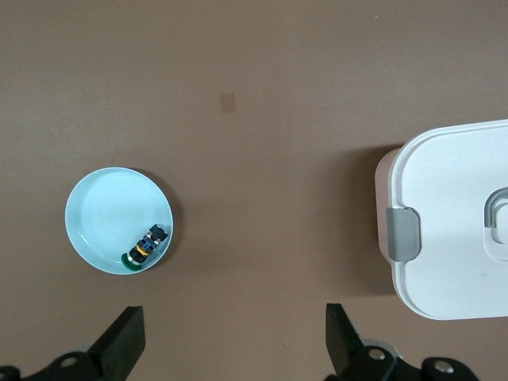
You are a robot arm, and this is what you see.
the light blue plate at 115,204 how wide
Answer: 186 millimeters
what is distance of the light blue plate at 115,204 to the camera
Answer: 531 millimeters
